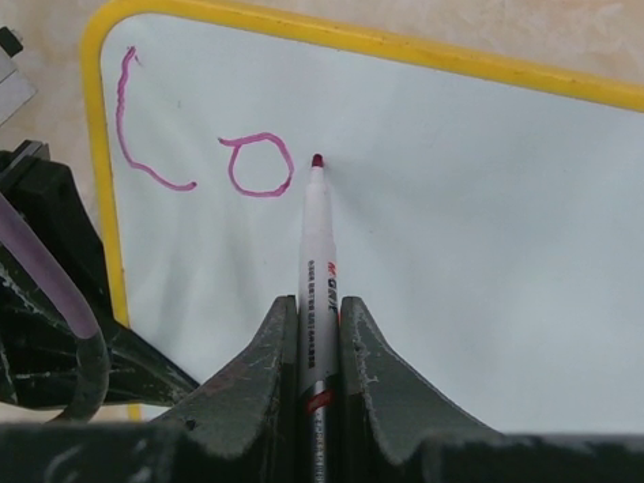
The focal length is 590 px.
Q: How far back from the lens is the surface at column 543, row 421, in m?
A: 0.254 metres
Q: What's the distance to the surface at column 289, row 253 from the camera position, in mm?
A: 216 millimetres
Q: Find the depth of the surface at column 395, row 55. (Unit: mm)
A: 162 millimetres
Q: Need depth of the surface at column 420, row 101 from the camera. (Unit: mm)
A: 169 millimetres
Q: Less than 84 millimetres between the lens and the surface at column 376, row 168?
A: no
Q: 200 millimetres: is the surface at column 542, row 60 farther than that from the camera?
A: yes
